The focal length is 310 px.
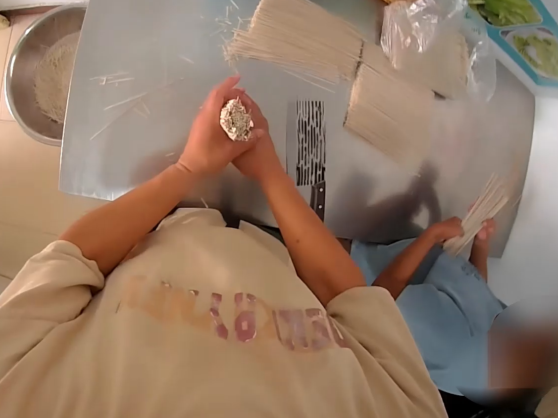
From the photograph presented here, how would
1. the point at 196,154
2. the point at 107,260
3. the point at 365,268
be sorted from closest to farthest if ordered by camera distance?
the point at 107,260 → the point at 196,154 → the point at 365,268

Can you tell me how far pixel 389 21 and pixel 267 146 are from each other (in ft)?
1.554

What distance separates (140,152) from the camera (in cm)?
60.7

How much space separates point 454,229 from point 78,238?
0.824m

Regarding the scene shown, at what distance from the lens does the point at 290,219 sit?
1.574ft

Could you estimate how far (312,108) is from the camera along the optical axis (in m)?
0.675

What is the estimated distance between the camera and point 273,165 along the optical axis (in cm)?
50.1

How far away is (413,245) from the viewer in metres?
0.692

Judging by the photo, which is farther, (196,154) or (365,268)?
(365,268)

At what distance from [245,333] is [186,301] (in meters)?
0.070

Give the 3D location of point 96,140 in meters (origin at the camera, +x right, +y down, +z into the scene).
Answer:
(-0.395, -0.153, 0.571)

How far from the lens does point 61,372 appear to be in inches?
6.09

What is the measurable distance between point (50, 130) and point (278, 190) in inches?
51.10

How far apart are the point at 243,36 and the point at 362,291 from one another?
546 millimetres

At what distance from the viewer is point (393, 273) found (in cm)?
65.2

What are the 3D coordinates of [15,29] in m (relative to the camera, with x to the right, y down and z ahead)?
(-1.268, -0.942, 0.895)

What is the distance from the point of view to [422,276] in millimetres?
677

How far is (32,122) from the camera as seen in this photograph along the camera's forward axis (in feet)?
3.511

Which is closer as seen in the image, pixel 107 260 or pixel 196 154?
pixel 107 260

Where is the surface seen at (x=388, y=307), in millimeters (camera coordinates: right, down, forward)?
(160, 136, 398)

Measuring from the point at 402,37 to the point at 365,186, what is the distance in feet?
2.812

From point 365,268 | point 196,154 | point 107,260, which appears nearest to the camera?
point 107,260
